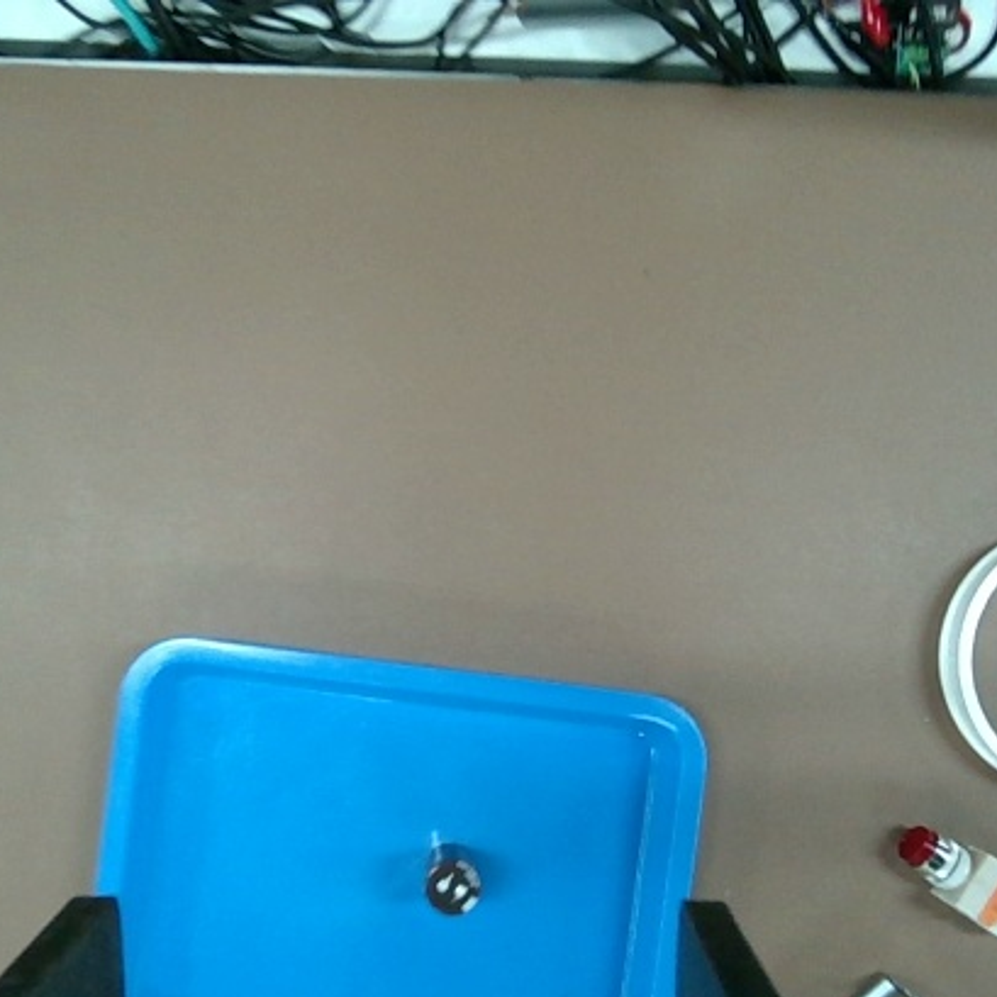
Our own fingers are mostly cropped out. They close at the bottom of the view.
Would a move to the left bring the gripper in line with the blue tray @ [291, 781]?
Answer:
yes
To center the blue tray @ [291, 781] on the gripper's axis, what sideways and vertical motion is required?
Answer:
8.9 cm left, 8.2 cm down
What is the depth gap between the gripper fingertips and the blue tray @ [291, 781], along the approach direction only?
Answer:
38.9 cm
